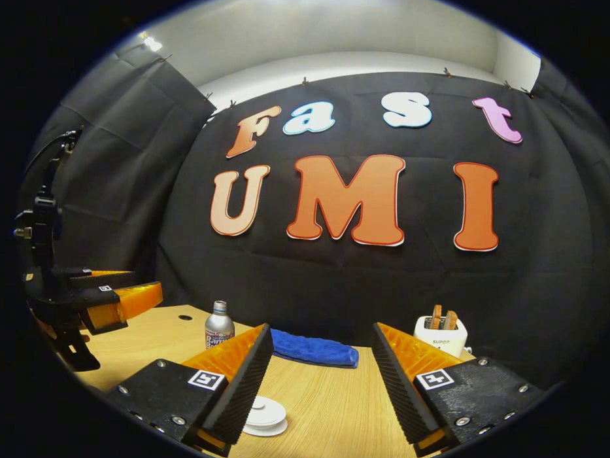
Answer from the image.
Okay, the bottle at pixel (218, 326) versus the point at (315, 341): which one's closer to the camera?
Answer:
Of the bottle at pixel (218, 326) and the point at (315, 341), the camera is closer to the bottle at pixel (218, 326).
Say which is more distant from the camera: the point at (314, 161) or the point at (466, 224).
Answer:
Looking at the point at (314, 161) and the point at (466, 224), the one further back is the point at (314, 161).
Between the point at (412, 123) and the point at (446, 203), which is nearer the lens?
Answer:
Comparing the point at (446, 203) with the point at (412, 123), the nearer to the camera is the point at (446, 203).
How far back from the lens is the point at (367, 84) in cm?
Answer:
The point at (367, 84) sits 73 cm from the camera.
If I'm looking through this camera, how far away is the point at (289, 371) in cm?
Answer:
Looking through the camera, the point at (289, 371) is about 38 cm away.
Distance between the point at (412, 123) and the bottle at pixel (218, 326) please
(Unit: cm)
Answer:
Going straight from the point at (412, 123) to the bottle at pixel (218, 326) covers 85 cm.
